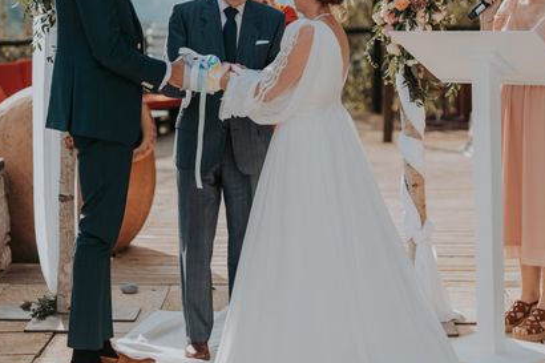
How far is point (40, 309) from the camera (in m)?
5.266
